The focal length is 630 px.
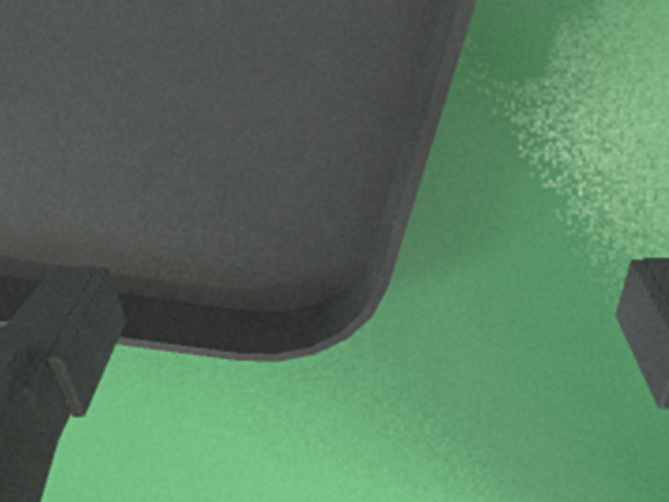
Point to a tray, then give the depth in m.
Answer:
(126, 27), 0.137 m

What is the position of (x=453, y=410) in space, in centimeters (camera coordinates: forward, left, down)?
(22.1, -4.2, 5.5)

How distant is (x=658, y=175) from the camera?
0.16 meters

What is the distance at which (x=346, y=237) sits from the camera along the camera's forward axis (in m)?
0.17

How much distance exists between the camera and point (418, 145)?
0.14 m

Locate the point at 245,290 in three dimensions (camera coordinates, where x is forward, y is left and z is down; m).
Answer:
(0.185, 0.025, 0.011)

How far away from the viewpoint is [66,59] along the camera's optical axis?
0.14 m

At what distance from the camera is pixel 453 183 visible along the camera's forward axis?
0.536 ft

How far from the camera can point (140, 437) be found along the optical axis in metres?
0.23

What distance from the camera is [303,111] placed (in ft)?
0.49

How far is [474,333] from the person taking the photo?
7.78 inches
